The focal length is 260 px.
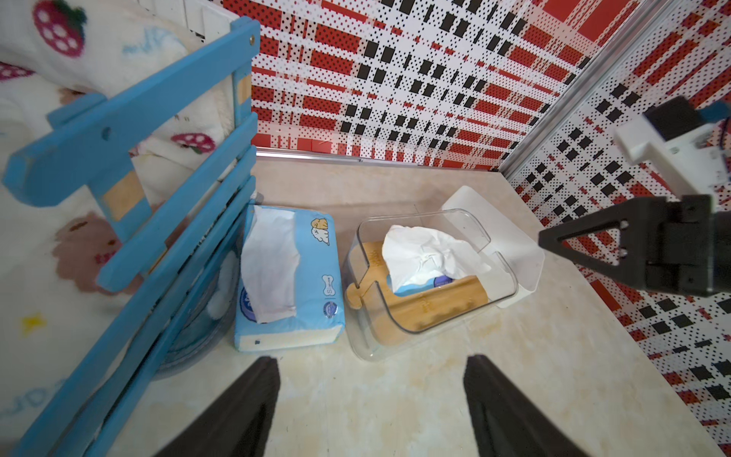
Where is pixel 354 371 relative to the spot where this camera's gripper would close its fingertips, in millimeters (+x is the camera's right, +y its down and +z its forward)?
(-17, 100, 188)

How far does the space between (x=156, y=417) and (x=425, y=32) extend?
1.806 feet

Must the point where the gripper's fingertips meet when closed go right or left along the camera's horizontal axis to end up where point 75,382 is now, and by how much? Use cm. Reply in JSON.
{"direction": "left", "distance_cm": 15.2}

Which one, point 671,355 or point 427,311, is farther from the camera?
point 671,355

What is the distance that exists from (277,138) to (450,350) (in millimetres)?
431

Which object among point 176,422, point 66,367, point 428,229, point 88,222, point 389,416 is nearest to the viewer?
point 66,367

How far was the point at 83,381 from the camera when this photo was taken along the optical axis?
13.5 centimetres

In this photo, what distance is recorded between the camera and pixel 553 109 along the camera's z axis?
63.7 centimetres

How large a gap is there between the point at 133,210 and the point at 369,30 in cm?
38.7

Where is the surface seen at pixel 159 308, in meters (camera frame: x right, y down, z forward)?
(-0.160, 0.059, 0.194)

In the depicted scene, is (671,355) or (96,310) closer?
(96,310)

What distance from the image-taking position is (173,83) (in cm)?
12.8

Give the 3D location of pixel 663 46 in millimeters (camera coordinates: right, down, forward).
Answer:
(569, -326, 494)

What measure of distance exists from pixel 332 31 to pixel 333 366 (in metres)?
0.42

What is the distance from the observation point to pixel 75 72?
173 mm

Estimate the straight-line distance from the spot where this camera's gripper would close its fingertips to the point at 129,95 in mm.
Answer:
145

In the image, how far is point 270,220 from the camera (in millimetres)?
283

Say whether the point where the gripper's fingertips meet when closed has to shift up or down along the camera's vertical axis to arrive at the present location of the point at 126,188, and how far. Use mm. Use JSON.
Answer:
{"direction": "up", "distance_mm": 68}

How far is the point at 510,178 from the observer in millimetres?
763

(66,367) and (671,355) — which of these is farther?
(671,355)

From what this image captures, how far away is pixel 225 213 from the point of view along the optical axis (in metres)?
0.26

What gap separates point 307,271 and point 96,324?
0.495ft

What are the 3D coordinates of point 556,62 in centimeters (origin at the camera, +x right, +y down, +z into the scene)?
(39.4, -32.5, 54.2)

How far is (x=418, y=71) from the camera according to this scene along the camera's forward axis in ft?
1.52

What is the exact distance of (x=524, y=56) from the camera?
0.51m

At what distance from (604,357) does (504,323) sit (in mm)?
208

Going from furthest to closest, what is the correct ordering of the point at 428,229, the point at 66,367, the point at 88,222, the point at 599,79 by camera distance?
the point at 599,79 > the point at 428,229 > the point at 88,222 > the point at 66,367
